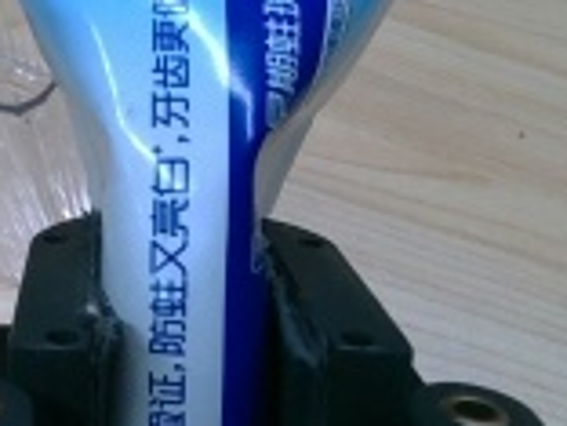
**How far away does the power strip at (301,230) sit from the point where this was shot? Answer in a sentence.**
The camera can't see the power strip from here.

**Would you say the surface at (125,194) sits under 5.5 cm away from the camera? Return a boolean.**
false

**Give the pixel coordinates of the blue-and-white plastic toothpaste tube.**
(216,187)

